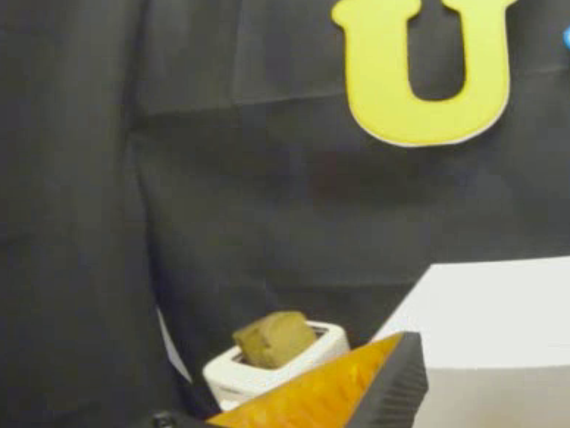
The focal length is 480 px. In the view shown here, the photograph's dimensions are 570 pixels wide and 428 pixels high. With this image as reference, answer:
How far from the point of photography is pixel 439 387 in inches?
15.38

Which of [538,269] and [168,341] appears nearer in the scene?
[538,269]

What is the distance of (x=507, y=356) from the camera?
0.367 metres

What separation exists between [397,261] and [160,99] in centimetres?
61.0

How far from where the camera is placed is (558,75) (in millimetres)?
675

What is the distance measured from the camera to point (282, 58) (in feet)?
2.920

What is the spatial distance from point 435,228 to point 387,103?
0.270 meters

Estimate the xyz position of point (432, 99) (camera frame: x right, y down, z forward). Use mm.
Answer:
(263, -236, 795)

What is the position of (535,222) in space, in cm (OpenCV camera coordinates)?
(42.8, 2.7, 73.2)

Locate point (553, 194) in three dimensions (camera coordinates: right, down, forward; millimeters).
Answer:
(457, -28, 712)

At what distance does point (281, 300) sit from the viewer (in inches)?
37.36

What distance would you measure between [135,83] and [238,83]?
0.848 ft

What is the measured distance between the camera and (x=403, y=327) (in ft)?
1.592

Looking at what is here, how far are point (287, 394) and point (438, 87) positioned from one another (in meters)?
0.784

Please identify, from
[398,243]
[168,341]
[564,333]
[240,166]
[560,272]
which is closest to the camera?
[564,333]

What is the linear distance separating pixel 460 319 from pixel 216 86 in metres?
0.704

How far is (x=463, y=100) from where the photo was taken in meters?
0.759

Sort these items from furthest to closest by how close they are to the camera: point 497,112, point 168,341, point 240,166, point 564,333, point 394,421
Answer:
point 168,341
point 240,166
point 497,112
point 564,333
point 394,421

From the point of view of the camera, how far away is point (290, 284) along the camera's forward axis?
933 millimetres

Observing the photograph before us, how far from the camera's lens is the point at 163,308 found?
3.509 ft

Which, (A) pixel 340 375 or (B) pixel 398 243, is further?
(B) pixel 398 243

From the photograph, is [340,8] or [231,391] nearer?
[231,391]

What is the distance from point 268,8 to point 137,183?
495 mm
